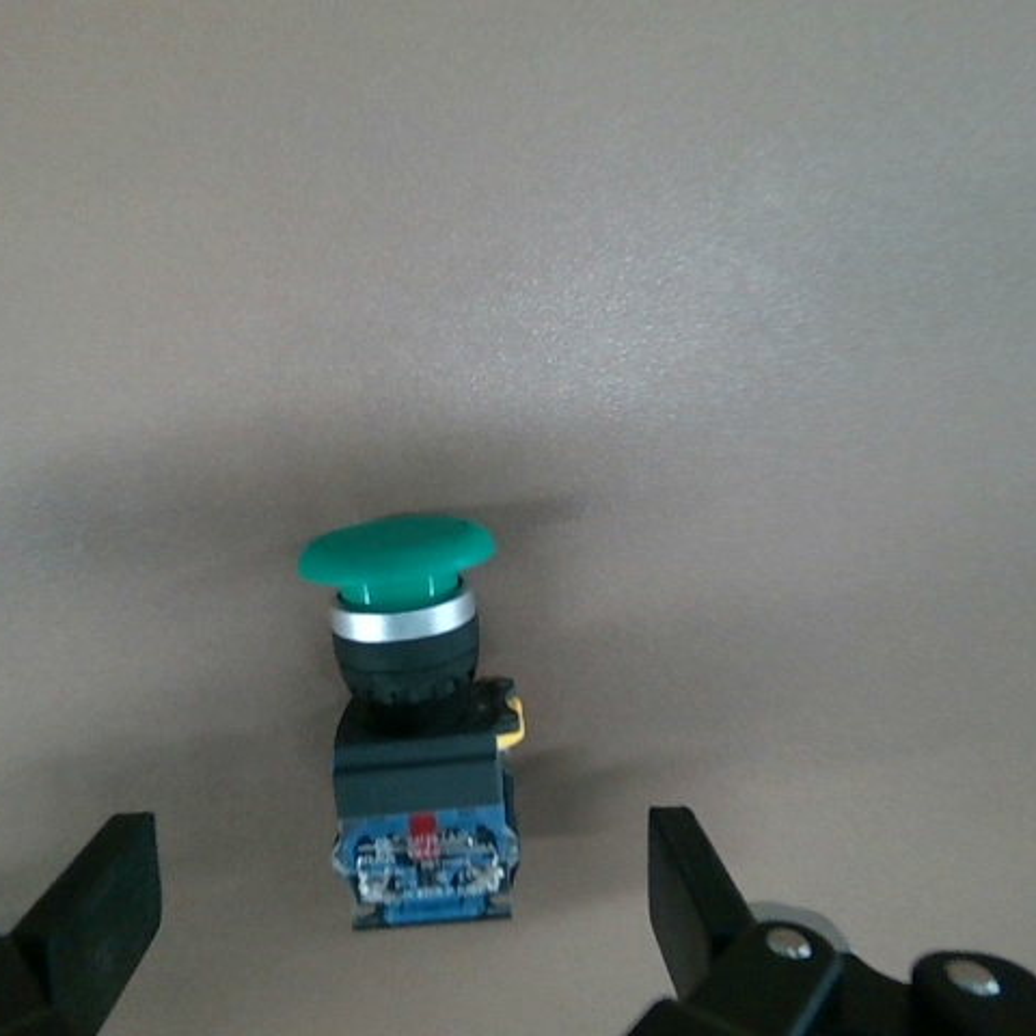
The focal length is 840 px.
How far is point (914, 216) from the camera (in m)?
0.174
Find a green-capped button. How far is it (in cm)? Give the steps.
Pixel: (402, 562)
Endpoints: (298, 564), (478, 564)
Size in the image = 478 - 298 = 180 px
Actual size ≈ 3.7 cm
Depth = focal length × actual size / size in the image = 840 × 3.7 / 180 = 17.3 cm
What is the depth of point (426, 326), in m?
0.177
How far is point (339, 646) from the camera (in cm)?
17.2
